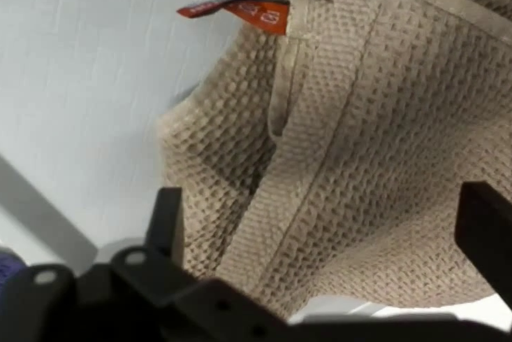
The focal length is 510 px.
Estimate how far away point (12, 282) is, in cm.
10.5
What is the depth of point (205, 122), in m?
0.188
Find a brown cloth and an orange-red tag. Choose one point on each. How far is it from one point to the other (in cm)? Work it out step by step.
Brown cloth: at (413, 96), depth ≈ 18.4 cm
Orange-red tag: at (265, 14), depth ≈ 19.3 cm
Gap in the image plane ≈ 6.2 cm
Depth gap = 19.3 - 18.4 = 0.9 cm
Distance = √(gap in the image plane² + depth gap²) = √(6.2² + 0.9²) = 6.3 cm
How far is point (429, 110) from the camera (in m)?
0.186
